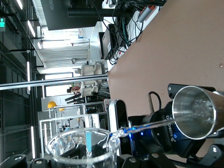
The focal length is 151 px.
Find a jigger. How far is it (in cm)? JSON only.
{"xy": [195, 113], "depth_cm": 16.2}
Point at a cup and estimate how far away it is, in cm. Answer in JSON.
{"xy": [84, 151], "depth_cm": 13.1}
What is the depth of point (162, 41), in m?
0.548
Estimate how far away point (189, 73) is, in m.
0.439
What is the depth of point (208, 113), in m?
0.150
